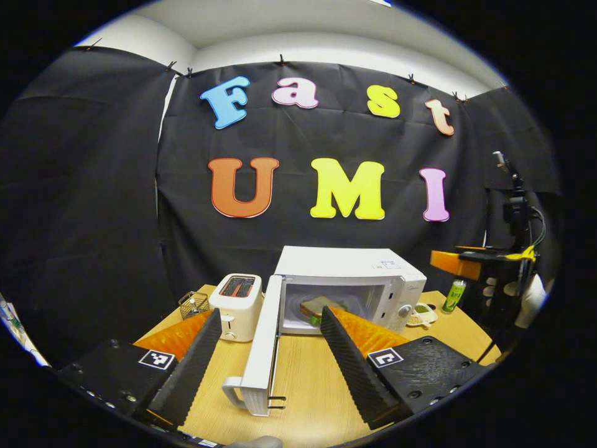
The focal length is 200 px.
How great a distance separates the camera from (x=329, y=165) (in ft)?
2.780

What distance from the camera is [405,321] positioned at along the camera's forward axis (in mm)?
476

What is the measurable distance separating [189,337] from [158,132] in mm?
992

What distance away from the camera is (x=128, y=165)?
22.07 inches

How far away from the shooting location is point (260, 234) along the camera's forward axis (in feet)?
2.800

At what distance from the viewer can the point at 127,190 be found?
0.578 m

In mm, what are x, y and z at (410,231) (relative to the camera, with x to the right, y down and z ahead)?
(547, 40, 861)

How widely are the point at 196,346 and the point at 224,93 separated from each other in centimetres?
111.0

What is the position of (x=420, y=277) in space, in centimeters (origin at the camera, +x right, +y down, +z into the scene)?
(33.1, 15.7, 44.5)

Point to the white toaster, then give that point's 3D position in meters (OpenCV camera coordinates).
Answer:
[236,305], at (-0.149, 0.230, 0.438)

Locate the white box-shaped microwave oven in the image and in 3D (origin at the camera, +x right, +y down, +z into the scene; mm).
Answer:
[351,283], at (137, 168, 468)

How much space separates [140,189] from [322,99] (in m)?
0.973

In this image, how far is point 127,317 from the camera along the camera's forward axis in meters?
0.552

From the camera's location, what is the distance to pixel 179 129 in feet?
2.393

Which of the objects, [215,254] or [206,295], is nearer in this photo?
[206,295]

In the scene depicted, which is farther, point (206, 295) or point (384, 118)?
point (384, 118)

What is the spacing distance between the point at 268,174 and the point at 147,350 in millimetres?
842

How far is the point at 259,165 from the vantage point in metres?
0.824

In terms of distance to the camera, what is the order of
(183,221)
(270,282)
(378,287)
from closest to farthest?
(270,282) < (378,287) < (183,221)

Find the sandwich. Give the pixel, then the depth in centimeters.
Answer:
[313, 305], 58.9 centimeters
